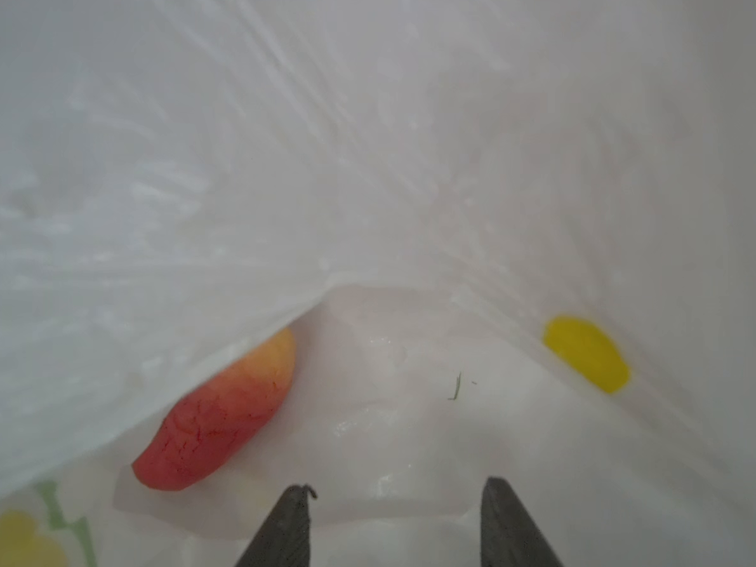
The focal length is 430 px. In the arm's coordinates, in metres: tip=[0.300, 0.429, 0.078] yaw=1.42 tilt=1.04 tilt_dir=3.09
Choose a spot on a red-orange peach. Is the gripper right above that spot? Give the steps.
Red-orange peach: at (219, 421)
Where the gripper would land: (394, 519)
Offset right in the picture ≈ -0.062 m
Offset up in the picture ≈ 0.030 m
Picture right, in the arm's axes = (cos(yaw), sin(yaw)) = (cos(1.42), sin(1.42)) = (0.150, 0.989)
Picture up, in the arm's axes = (-sin(yaw), cos(yaw)) = (-0.989, 0.150)
Move = offset right · picture right + offset up · picture up = -0.062 · (0.150, 0.989) + 0.030 · (-0.989, 0.150) = (-0.039, -0.057) m
Goal = tip + move = (0.300, 0.429) + (-0.039, -0.057) = (0.261, 0.372) m
Distance to move = √((-0.039)² + (-0.057)²) = 0.069 m
Lined up (within 0.02 m)? 0.069 ≥ 0.02, so no
